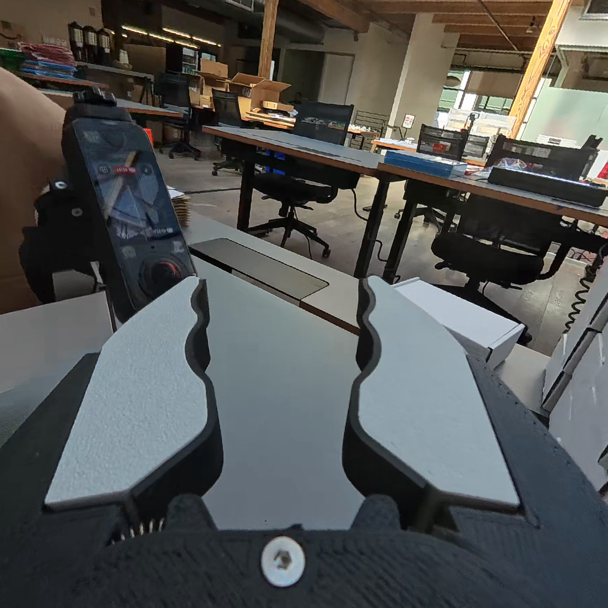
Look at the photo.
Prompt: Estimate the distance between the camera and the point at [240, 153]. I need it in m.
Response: I'd say 2.277 m.

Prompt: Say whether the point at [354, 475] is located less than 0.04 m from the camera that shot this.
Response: no

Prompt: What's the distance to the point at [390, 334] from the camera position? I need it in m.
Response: Somewhere near 0.099 m.

